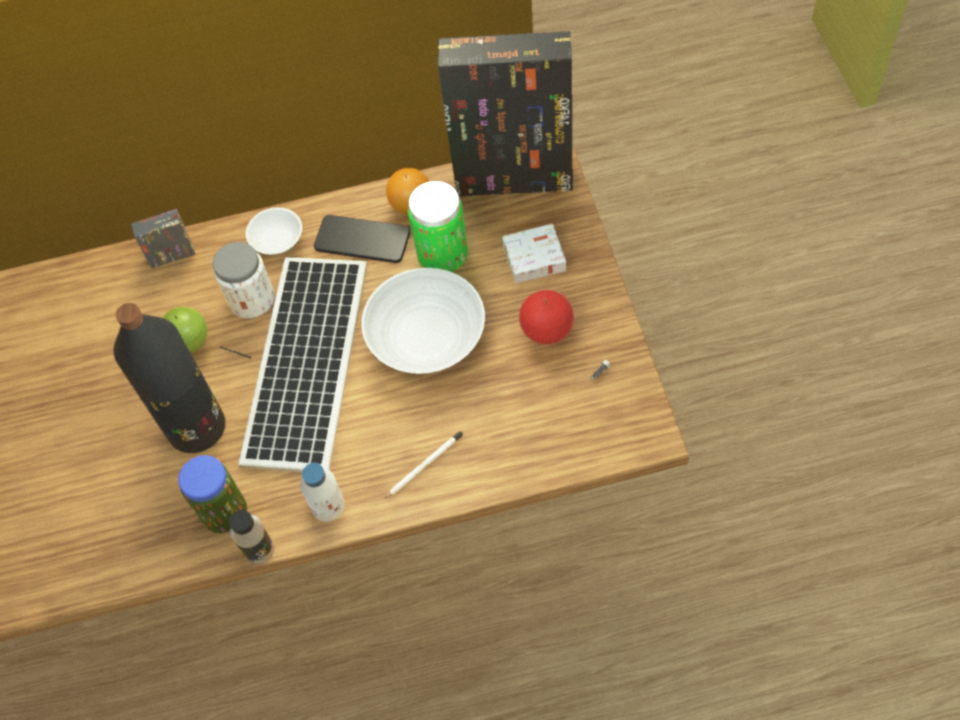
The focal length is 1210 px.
Q1. In three-dimensional space, how far apart are the bottle at pixel (321,492) and the phone at pixel (362,238)? Answer in a sentence.
A1. distance from the bottle at pixel (321,492) to the phone at pixel (362,238) is roughly 0.47 m

Q2. Give me the depth of the phone at pixel (362,238). Answer in a sentence.
A2. The estimated depth of the phone at pixel (362,238) from the camera is 1.90 m.

Q3. Tell me how far it is between the surface at (365,167) and the surface at (873,270). Answer in a sentence.
A3. A string stretched from the surface at (365,167) to the surface at (873,270) would measure 1.20 m.

Q4. Find the distance between the pencil at pixel (425,464) and the camera. Answer in a sentence.
A4. In camera coordinates, the pencil at pixel (425,464) has a depth of 1.70 m.

Q5. How far from the surface at (207,441) is the pencil at pixel (425,464)? Answer in a sentence.
A5. The estimated distance from the surface at (207,441) to the pencil at pixel (425,464) is 0.32 m.

Q6. Work out how far the bottle at pixel (321,492) is from the camera's viewpoint. Answer in a sentence.
A6. From where the picture was taken, the bottle at pixel (321,492) is about 1.61 m away.

